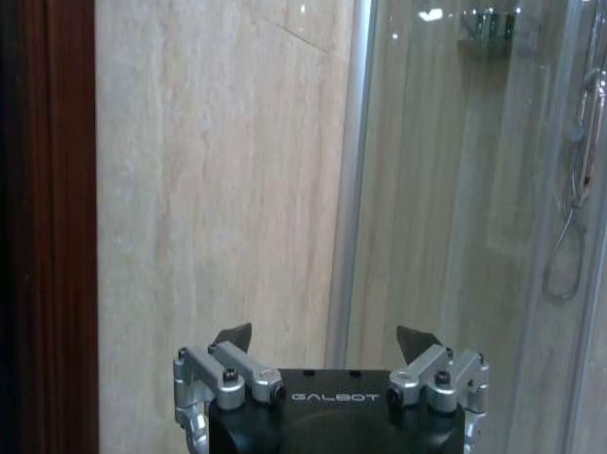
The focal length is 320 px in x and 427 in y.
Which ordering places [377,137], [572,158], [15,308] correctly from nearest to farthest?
[15,308] → [572,158] → [377,137]

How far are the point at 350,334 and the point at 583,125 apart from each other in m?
0.509

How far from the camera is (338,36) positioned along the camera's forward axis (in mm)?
665

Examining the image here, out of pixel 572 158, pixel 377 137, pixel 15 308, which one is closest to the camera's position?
pixel 15 308

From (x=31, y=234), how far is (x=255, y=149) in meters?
0.311

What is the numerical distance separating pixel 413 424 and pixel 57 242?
401mm

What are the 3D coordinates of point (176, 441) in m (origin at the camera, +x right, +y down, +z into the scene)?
(-0.203, 0.258, 0.506)

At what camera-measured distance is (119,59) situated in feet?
1.276

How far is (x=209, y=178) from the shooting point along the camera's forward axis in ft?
1.617

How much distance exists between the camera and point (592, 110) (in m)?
0.464

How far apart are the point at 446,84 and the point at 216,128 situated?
42.6cm

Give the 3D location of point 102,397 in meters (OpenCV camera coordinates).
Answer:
(-0.265, 0.168, 0.419)

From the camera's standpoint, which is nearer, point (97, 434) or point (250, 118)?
point (97, 434)

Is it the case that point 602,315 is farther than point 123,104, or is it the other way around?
point 602,315

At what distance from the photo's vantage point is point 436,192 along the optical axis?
606 millimetres

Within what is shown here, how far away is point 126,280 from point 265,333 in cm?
27.1

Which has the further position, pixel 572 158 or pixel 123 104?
pixel 572 158

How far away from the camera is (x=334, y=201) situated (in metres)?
0.720

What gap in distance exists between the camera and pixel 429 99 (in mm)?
614

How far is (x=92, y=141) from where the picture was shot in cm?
36.2

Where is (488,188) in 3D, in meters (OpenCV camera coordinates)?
(0.327, -0.051, 0.551)

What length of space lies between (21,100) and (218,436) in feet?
1.217

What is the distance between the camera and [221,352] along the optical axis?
0.144 m
